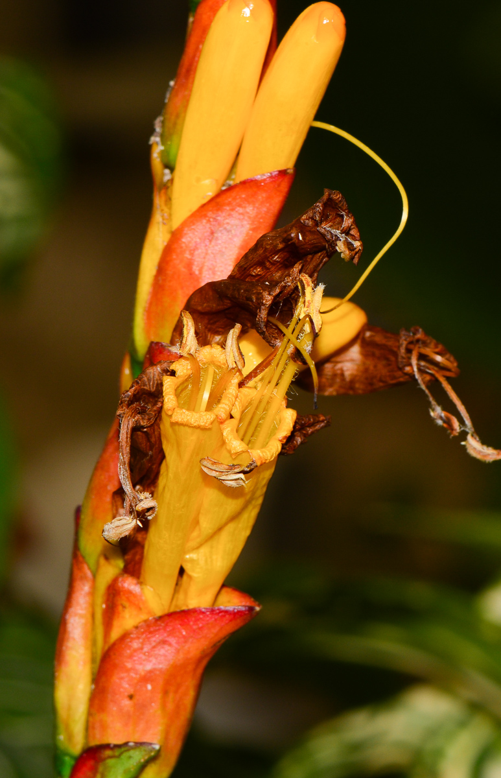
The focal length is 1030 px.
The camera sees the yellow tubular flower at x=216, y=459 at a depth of 13cm.
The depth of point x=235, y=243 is 13cm.
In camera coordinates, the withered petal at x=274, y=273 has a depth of 13cm.
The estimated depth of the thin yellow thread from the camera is 14cm.
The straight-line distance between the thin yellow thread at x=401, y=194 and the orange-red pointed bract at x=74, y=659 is 8cm.
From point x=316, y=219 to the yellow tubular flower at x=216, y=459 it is 3cm.
